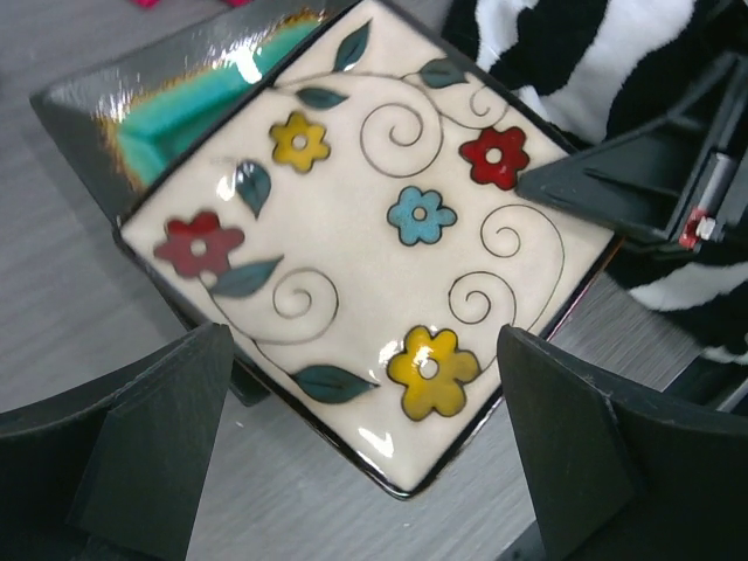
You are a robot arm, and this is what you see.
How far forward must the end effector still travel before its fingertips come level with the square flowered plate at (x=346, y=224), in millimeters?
about 102 millimeters
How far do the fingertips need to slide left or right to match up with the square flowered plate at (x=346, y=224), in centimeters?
left: 1.1 centimeters
